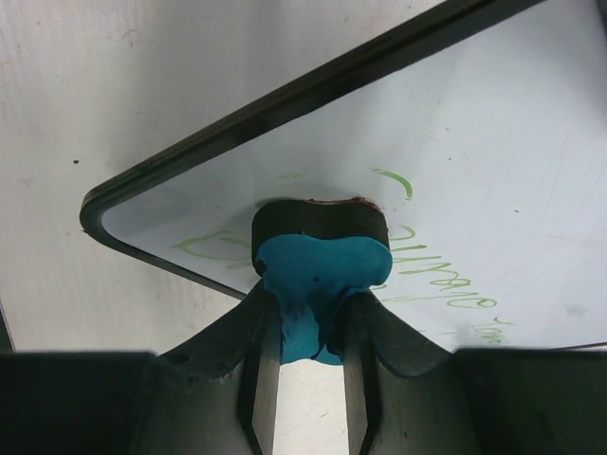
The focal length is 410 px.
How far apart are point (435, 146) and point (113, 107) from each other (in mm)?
123

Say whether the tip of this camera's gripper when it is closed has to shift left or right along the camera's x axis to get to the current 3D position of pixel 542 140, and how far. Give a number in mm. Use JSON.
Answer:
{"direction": "right", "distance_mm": 54}

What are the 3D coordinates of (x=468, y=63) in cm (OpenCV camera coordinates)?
(3.1, -3.1, 7.6)

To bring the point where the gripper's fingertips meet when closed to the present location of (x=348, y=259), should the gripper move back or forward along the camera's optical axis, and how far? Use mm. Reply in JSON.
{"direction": "back", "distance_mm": 35}

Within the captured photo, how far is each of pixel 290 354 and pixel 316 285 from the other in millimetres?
27

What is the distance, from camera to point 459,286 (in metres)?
0.162

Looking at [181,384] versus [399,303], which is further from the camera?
[399,303]

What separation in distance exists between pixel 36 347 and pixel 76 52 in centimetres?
12.8

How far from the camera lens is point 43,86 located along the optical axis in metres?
0.145

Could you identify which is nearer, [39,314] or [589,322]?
[39,314]

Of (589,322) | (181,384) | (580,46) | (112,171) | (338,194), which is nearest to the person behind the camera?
(181,384)

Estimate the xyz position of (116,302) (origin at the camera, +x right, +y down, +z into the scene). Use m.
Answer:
(-0.087, 0.035, 0.194)

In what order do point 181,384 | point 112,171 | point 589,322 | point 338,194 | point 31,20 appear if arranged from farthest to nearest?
point 589,322 → point 112,171 → point 31,20 → point 338,194 → point 181,384

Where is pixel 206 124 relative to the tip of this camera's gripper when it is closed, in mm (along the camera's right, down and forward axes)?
(-44, -62, 27)

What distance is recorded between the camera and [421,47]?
0.239ft

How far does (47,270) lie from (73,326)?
32mm

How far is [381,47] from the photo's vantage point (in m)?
0.074

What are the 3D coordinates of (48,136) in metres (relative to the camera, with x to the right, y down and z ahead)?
(-0.093, -0.033, 0.153)

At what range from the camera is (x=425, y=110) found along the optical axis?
8.6 cm

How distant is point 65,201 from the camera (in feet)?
0.542

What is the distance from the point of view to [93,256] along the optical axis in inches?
7.08

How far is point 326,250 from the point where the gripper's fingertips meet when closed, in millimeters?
40

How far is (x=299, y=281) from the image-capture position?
118 millimetres

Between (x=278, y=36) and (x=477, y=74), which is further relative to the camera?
(x=278, y=36)

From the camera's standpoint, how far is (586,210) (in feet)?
0.394

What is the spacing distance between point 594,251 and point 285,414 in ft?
0.733

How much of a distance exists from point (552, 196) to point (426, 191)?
38mm
